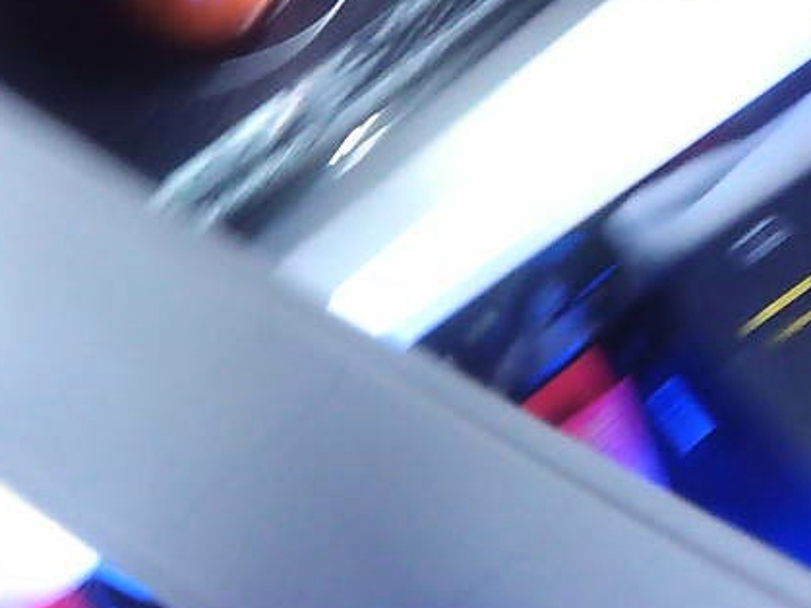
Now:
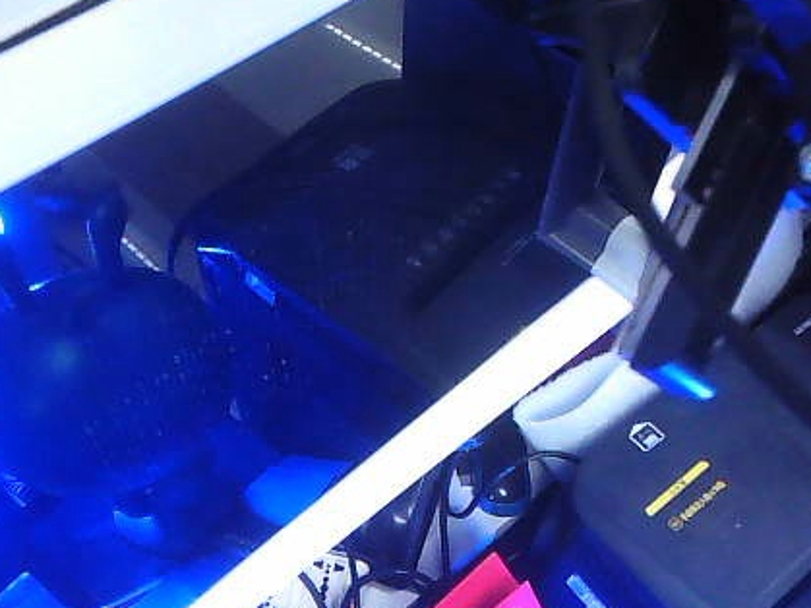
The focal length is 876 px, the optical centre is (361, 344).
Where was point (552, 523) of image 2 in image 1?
[644, 335]
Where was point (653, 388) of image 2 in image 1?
[772, 188]
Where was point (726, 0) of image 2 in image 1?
out of view
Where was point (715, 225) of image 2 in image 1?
moved
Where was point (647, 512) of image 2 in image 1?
[754, 320]
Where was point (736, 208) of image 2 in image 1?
moved
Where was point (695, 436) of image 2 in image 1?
out of view
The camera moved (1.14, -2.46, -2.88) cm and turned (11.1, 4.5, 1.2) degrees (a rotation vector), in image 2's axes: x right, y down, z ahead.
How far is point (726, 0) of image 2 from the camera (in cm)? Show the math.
Same point in image 1: out of view, so can't triangulate
Depth: about 18.3 cm
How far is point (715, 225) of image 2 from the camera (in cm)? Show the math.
Same point in image 1: it moved, so can't triangulate
Depth: about 18.5 cm
